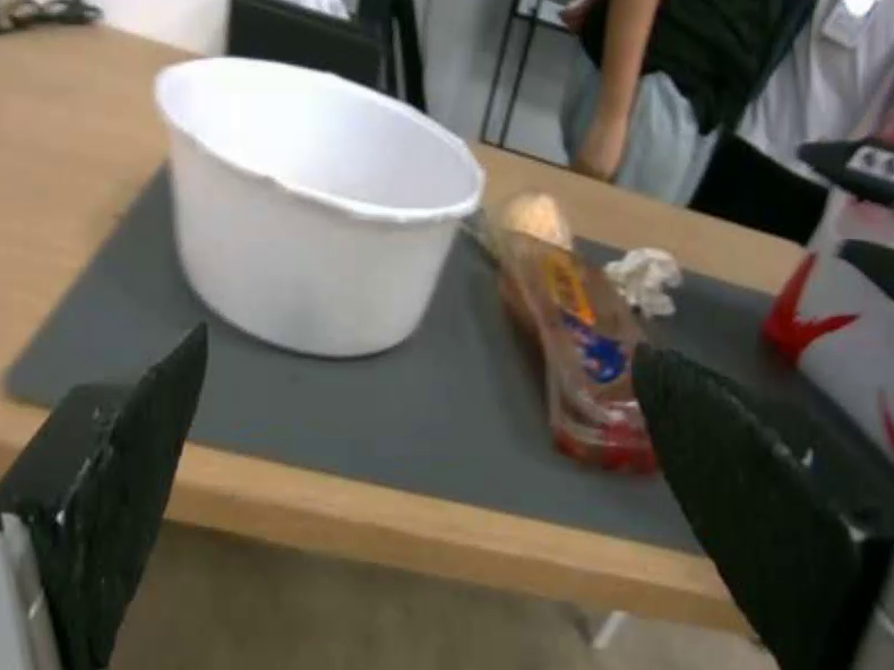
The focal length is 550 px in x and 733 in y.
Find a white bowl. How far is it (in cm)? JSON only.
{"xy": [325, 196], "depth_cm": 29.4}
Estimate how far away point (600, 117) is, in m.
1.09
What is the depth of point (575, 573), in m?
0.30
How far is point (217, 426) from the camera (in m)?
0.30
